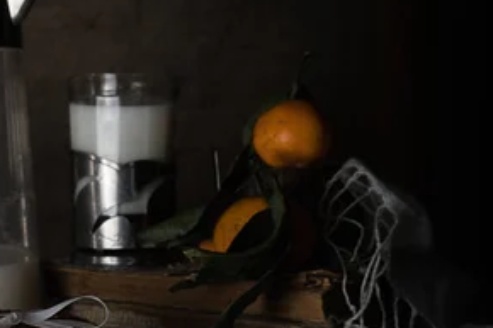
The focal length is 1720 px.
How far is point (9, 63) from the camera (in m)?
1.17
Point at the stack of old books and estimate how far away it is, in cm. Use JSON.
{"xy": [198, 311], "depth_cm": 115.9}
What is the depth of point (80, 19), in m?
1.37
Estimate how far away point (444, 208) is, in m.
1.41
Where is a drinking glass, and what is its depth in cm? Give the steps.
Position in the image: (121, 157)
Opposite edges: (114, 250), (126, 73)
Size in the image = sqrt((126 - 114)^2 + (250 - 73)^2) = 177 px
Physical size: about 12.2 cm
Distance from the camera = focal length * physical size / size in the image = 1720 * 12.2 / 177 = 118.6 cm
